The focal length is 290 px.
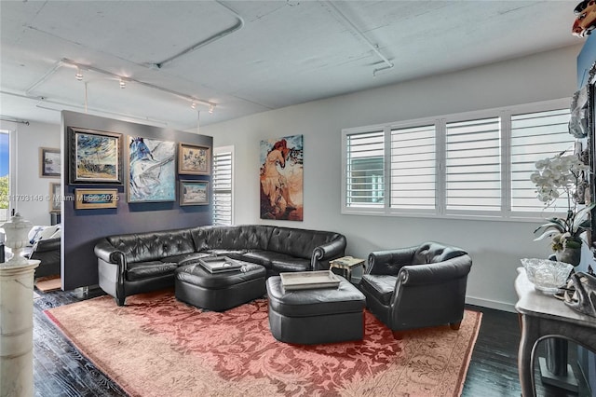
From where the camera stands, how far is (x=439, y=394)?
2.06 meters

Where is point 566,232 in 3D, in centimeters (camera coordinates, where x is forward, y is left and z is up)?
(199, -181, -23)

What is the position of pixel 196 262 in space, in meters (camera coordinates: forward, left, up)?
(4.32, 1.49, -0.94)

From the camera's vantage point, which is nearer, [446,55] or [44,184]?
[446,55]

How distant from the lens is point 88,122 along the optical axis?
14.0ft

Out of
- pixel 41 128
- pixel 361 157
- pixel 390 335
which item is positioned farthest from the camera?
pixel 41 128

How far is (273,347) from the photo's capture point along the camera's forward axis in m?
2.71

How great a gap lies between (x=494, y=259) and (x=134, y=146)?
5421 millimetres

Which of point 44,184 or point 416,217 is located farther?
point 44,184

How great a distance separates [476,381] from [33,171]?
9083mm

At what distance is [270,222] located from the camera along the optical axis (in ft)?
18.9

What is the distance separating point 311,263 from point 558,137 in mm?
3253

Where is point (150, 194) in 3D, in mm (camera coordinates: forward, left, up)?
(4980, 2492, 71)

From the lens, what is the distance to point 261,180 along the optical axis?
230 inches

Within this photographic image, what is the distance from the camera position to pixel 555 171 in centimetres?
181

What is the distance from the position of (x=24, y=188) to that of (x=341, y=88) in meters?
7.42

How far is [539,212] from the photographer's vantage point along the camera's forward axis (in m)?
3.34

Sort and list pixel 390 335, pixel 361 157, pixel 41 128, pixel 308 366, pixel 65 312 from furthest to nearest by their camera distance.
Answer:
pixel 41 128
pixel 361 157
pixel 65 312
pixel 390 335
pixel 308 366

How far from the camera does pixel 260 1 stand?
7.93 feet

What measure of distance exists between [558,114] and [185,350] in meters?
4.56

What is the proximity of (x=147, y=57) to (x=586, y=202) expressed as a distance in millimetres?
4319

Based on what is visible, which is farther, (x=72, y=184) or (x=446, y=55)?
(x=72, y=184)

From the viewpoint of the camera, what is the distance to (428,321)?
2.85 m
